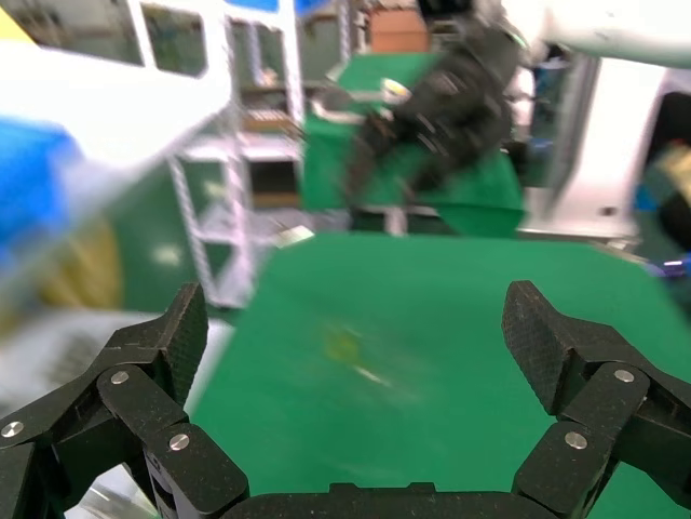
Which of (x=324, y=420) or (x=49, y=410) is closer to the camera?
(x=49, y=410)

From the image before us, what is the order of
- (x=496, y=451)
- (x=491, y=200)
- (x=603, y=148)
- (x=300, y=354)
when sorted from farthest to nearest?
(x=603, y=148) > (x=491, y=200) > (x=300, y=354) > (x=496, y=451)

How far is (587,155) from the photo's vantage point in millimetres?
1776

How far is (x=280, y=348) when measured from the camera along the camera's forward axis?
0.603 m

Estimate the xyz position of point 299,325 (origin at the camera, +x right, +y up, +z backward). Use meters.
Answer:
(-0.064, -0.091, -0.641)

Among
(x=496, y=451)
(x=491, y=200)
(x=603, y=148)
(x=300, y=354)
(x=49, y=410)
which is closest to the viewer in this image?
(x=49, y=410)

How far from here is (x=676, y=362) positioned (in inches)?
22.33

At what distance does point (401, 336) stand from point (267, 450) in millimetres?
229

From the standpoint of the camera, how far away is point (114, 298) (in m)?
0.849

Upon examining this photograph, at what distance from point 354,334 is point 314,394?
4.42 inches

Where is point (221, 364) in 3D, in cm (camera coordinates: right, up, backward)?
(-15.5, -13.2, -57.9)

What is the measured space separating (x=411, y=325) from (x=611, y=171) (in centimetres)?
151.5

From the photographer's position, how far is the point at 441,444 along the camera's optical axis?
479mm

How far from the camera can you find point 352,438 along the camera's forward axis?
0.486 m

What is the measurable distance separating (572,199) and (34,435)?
80.20 inches

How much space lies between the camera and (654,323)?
627 mm

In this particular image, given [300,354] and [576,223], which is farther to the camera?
[576,223]

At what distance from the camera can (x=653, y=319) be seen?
0.632m

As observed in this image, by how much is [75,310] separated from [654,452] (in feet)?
3.067

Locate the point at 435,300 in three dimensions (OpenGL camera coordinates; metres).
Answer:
(0.128, -0.058, -0.680)

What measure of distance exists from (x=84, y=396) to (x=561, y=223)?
6.716 ft

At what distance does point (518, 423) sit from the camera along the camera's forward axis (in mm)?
500
